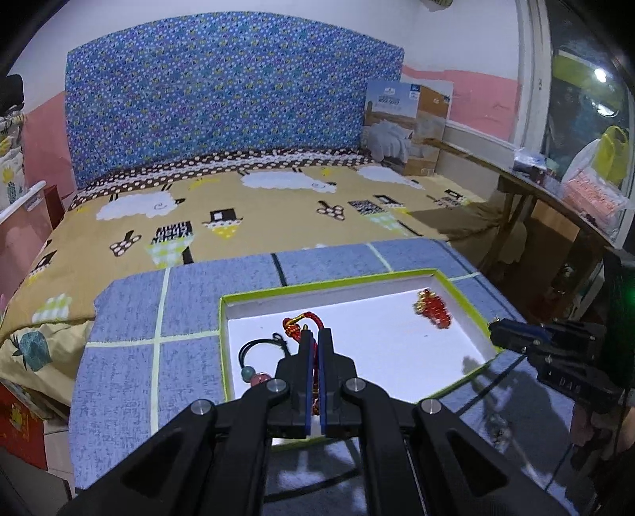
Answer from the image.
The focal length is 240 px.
Q: Which is closer: the spot at [371, 110], the spot at [143, 372]?
A: The spot at [143, 372]
Q: Estimate how far from the lens the spot at [149, 351] is. Give it in inches.
A: Approx. 8 inches
Q: how far the spot at [143, 372] from the spot at [371, 110]
Give it in inches.
A: Approx. 59 inches
Q: Quick one: depth of the spot at [454, 120]? Give it in inches.
A: Approx. 42 inches
